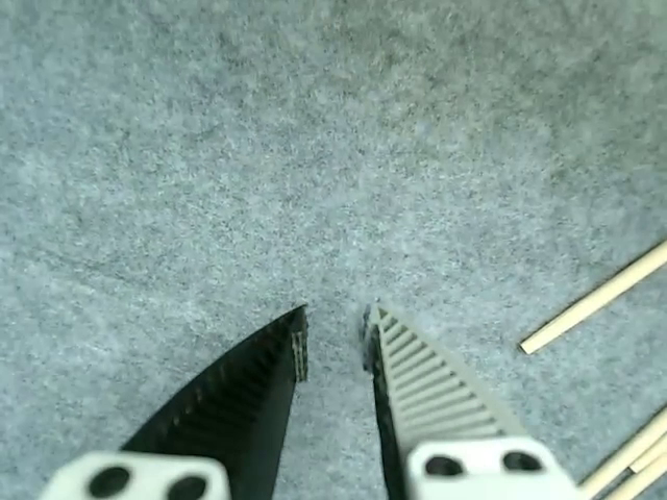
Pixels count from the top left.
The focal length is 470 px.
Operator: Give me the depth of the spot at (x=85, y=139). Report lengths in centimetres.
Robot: 14.4 cm.
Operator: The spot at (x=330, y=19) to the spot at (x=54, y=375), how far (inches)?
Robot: 6.0 in.
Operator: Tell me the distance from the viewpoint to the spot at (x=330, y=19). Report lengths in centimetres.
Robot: 13.6 cm.
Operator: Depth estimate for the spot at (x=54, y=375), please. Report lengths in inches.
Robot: 6.6 in.
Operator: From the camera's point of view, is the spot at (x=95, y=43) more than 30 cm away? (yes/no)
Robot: No.
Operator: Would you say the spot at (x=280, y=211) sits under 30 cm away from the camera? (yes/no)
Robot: Yes.
